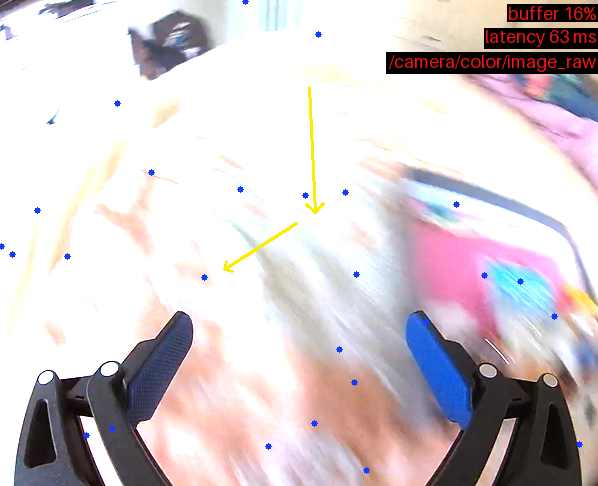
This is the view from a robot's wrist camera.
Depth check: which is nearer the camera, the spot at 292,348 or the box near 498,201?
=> The spot at 292,348
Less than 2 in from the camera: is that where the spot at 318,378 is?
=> No
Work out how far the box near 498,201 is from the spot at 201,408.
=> 13.6 in
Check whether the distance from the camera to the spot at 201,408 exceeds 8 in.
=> No
